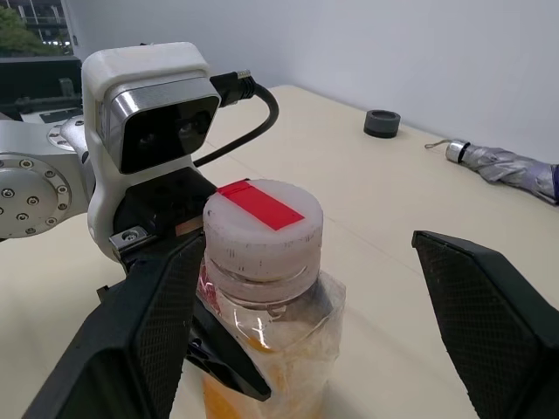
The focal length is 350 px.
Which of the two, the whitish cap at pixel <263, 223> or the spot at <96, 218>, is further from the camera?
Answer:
The spot at <96, 218>
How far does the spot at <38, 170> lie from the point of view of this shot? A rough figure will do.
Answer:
20 cm
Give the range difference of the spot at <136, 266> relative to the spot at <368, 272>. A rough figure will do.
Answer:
-26 cm
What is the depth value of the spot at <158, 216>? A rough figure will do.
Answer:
16 cm
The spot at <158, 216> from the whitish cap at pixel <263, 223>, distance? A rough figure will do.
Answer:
7 cm
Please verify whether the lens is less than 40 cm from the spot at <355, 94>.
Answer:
No
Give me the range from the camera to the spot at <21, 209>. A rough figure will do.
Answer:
20 cm
